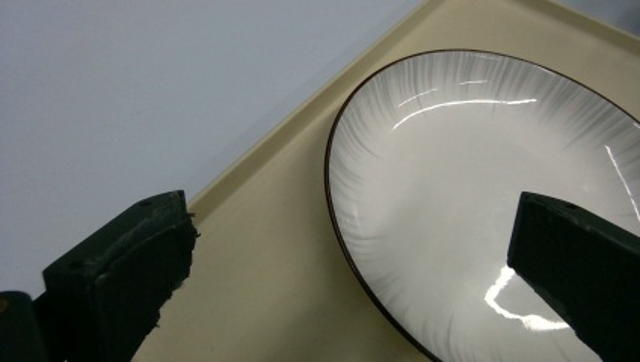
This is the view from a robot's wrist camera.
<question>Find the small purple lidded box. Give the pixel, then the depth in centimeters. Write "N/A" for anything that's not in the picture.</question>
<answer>N/A</answer>
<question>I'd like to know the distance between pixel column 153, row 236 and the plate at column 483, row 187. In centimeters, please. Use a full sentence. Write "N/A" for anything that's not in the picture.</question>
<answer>A straight line from pixel column 153, row 236 to the plate at column 483, row 187 would be 17.4 centimeters long.</answer>
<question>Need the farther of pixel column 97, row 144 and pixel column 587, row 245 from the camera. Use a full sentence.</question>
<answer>As for pixel column 97, row 144 and pixel column 587, row 245, the farther away is pixel column 97, row 144.</answer>
